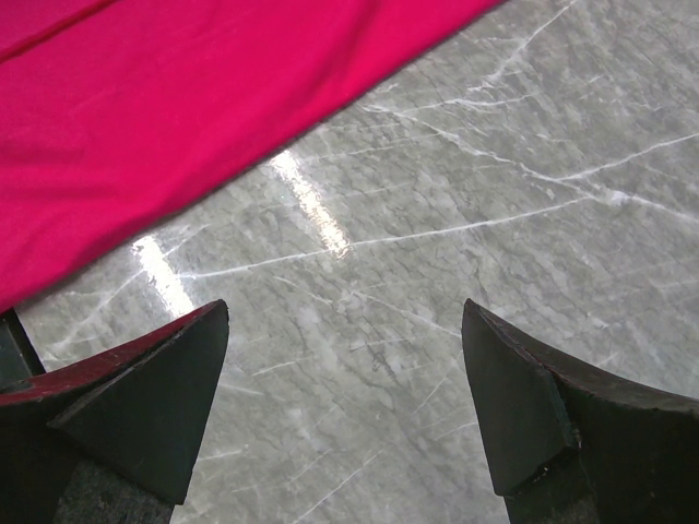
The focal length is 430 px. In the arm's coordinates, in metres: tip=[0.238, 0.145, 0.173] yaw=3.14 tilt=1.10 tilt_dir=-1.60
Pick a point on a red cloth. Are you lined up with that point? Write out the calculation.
Red cloth: at (139, 103)
Going straight down, the gripper lands at: (342, 336)
Error right in the picture ≈ -0.161 m
Error up in the picture ≈ 0.178 m
Picture right, in the arm's axes = (cos(yaw), sin(yaw)) = (cos(3.14), sin(3.14)) = (-1.000, 0.002)
Picture up, in the arm's axes = (-sin(yaw), cos(yaw)) = (-0.002, -1.000)
Move = error right × picture right + error up × picture up = -0.161 × (-1.000, 0.002) + 0.178 × (-0.002, -1.000) = (0.161, -0.178) m
New position = tip + move = (0.238, 0.145) + (0.161, -0.178) = (0.399, -0.033) m
Distance to move = √(0.161² + (-0.178)²) = 0.240 m
Lined up (within 0.02 m)? 0.240 ≥ 0.02, so no
